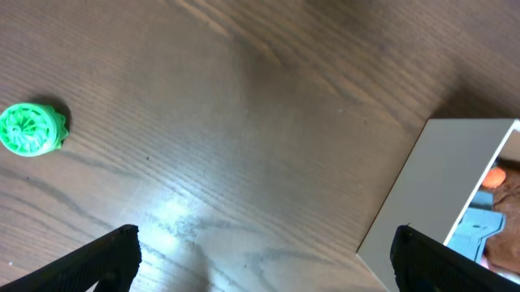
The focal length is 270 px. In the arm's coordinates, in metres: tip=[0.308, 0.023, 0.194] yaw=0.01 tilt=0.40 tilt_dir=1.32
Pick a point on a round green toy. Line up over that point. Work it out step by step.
Round green toy: at (33, 130)
Where the gripper would land: (240, 163)
Error right in the picture ≈ -0.201 m
Error up in the picture ≈ 0.035 m
Picture right, in the arm's axes = (cos(yaw), sin(yaw)) = (cos(0.01), sin(0.01)) = (1.000, 0.010)
Picture up, in the arm's axes = (-sin(yaw), cos(yaw)) = (-0.010, 1.000)
Move = error right × picture right + error up × picture up = -0.201 × (1.000, 0.010) + 0.035 × (-0.010, 1.000) = (-0.201, 0.033) m
Target = tip + move = (0.308, 0.023) + (-0.201, 0.033) = (0.107, 0.056) m
Length of the move = √((-0.201)² + 0.033²) = 0.204 m
Lined up already (within 0.02 m)? 0.204 ≥ 0.02, so no
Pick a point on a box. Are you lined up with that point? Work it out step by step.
Box: at (461, 144)
Where the gripper would land: (240, 163)
Error right in the picture ≈ 0.207 m
Error up in the picture ≈ 0.027 m
Picture right, in the arm's axes = (cos(yaw), sin(yaw)) = (cos(0.01), sin(0.01)) = (1.000, 0.010)
Picture up, in the arm's axes = (-sin(yaw), cos(yaw)) = (-0.010, 1.000)
Move = error right × picture right + error up × picture up = 0.207 × (1.000, 0.010) + 0.027 × (-0.010, 1.000) = (0.207, 0.029) m
Target = tip + move = (0.308, 0.023) + (0.207, 0.029) = (0.515, 0.052) m
Length of the move = √(0.207² + 0.029²) = 0.209 m
Lined up (within 0.02 m)? 0.209 ≥ 0.02, so no
